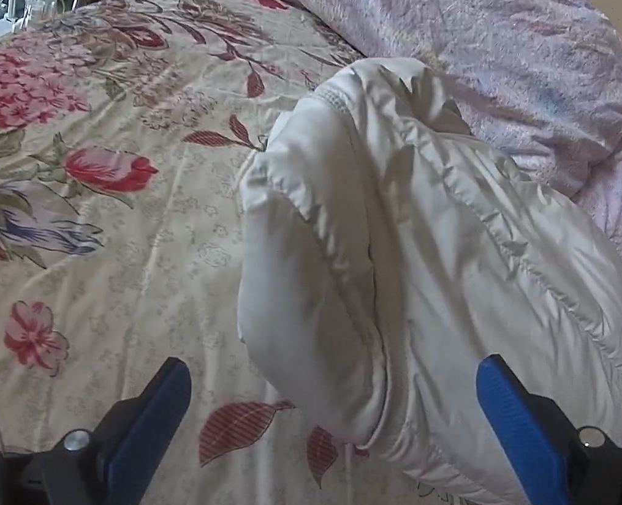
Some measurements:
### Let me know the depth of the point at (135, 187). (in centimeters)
approximately 17.1cm

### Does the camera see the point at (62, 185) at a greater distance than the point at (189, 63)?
nope

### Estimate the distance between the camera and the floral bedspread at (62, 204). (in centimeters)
approximately 14.4cm

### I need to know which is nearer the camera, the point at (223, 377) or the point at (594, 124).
the point at (223, 377)

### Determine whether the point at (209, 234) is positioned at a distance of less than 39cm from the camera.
yep

